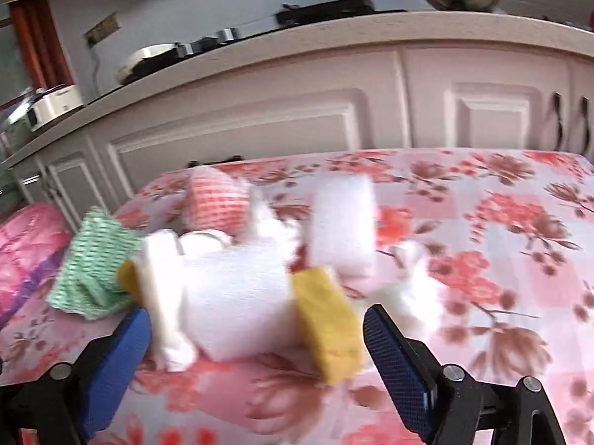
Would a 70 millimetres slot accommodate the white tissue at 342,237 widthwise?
yes
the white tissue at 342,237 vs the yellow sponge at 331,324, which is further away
the white tissue
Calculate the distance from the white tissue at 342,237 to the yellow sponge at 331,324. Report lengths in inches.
roughly 4 inches
